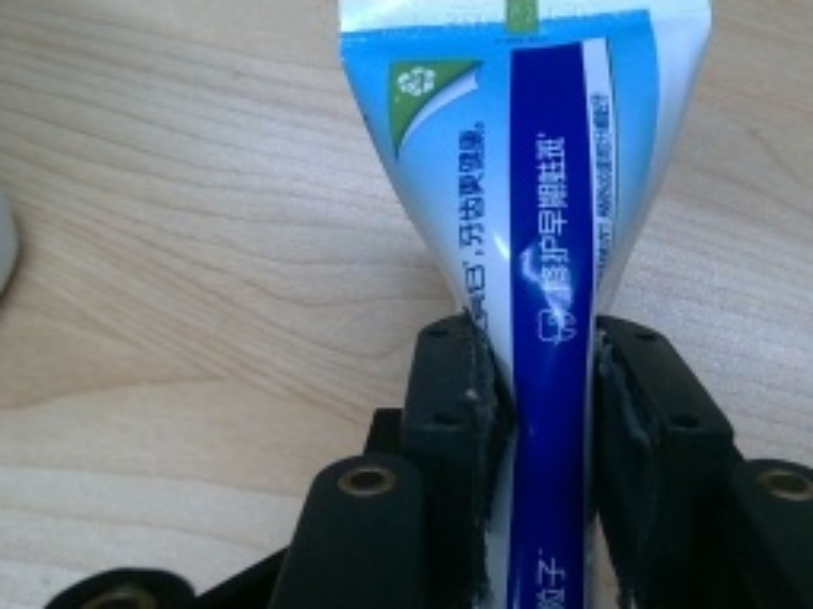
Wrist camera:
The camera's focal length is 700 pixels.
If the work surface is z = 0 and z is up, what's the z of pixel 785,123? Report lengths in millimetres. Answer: 0 millimeters
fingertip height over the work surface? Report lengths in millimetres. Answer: 39 millimeters
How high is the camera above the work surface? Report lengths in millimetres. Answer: 150 millimeters
